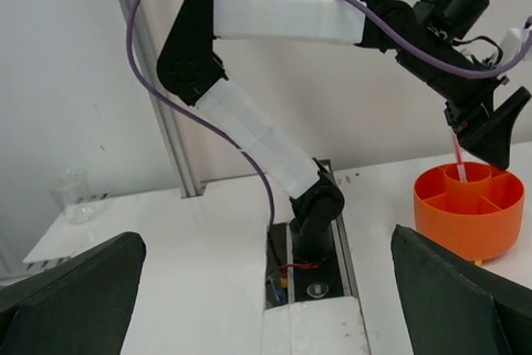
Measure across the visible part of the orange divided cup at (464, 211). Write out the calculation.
Physical size: about 13.8 cm
Opposite edges: (415, 211), (522, 211)
Apparent size = 522 - 415 = 107 px
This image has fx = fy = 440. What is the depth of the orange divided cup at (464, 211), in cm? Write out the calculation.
Depth = focal length * physical size / apparent size = 440 * 13.8 / 107 = 56.7 cm
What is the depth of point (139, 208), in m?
0.92
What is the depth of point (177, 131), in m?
0.86
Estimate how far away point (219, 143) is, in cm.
94.4
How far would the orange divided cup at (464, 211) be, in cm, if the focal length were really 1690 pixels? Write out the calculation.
Depth = focal length * physical size / apparent size = 1690 * 13.8 / 107 = 218.0 cm
